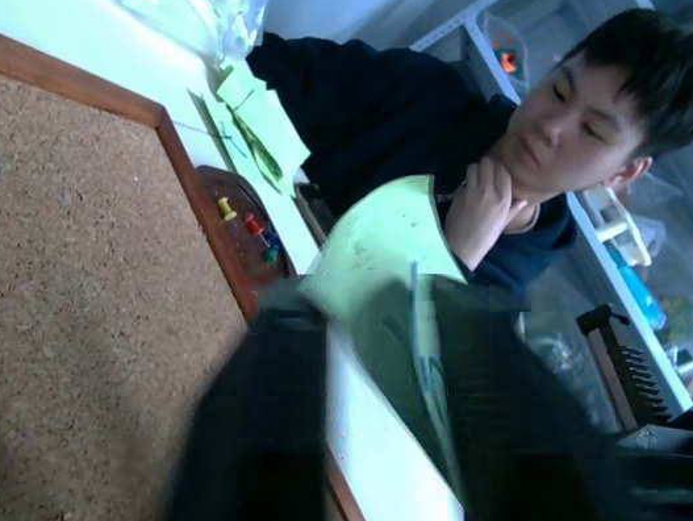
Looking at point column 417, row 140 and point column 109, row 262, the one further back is point column 417, row 140.
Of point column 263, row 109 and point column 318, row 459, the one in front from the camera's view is point column 318, row 459.
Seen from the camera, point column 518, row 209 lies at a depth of 74.8 cm.
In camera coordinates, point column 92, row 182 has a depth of 19.6 cm.
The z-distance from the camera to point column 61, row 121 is 19.5 cm.
